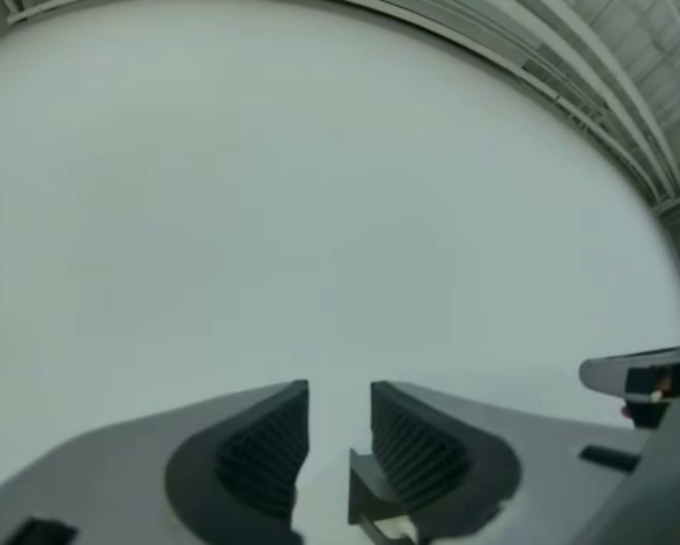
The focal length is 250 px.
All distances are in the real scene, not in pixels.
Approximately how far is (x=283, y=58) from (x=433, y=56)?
0.69m

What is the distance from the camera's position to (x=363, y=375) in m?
0.28

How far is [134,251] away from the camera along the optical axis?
10.12 inches

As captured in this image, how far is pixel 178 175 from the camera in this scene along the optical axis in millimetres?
307

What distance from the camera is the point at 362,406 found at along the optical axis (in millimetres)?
265

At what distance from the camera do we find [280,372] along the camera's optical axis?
25.8cm

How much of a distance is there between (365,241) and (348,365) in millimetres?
168

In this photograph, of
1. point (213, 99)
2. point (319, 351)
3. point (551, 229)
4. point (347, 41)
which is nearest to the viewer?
point (319, 351)

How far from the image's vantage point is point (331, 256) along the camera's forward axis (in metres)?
0.32

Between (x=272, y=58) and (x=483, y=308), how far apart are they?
71.4cm

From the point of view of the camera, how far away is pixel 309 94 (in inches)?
17.48

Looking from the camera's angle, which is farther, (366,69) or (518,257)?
(366,69)

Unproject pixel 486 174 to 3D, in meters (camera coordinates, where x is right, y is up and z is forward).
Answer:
(0.342, 0.227, 0.499)

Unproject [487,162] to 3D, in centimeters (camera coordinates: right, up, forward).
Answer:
(36.8, 27.1, 52.4)

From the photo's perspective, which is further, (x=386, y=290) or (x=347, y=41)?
(x=347, y=41)

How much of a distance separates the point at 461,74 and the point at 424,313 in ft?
3.37

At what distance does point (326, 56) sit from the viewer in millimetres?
534
